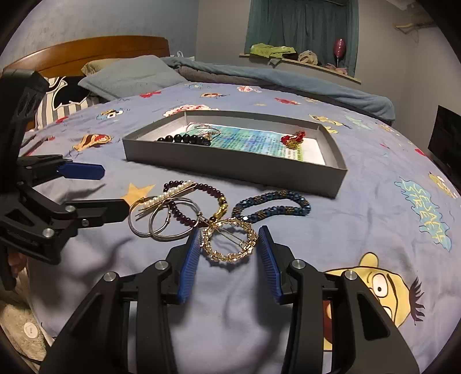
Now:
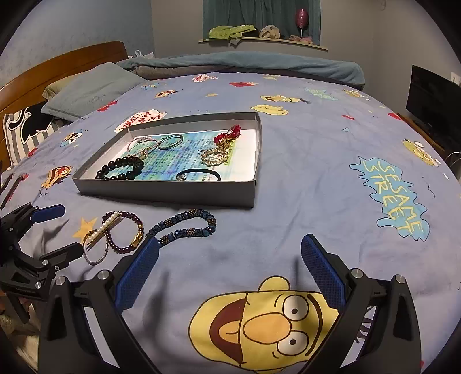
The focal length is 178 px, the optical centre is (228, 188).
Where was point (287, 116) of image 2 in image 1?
[337, 135]
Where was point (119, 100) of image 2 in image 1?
[163, 92]
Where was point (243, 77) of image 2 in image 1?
[285, 95]
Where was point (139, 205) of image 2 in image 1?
[215, 180]
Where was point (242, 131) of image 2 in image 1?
[304, 138]
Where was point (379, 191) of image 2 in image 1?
[416, 206]
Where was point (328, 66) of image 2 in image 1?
[362, 98]
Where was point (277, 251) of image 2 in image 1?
[367, 233]
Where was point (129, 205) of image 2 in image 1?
[201, 178]
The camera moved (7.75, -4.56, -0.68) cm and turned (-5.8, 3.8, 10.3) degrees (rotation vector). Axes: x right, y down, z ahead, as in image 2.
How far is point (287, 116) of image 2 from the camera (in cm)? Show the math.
Match in image 1: (337, 135)
Lens distortion: too large to triangulate
Depth by eye ~ 36.7 cm
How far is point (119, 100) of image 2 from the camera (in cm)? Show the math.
Match in image 1: (163, 92)
Lens distortion: too large to triangulate
Depth by eye ~ 67.5 cm
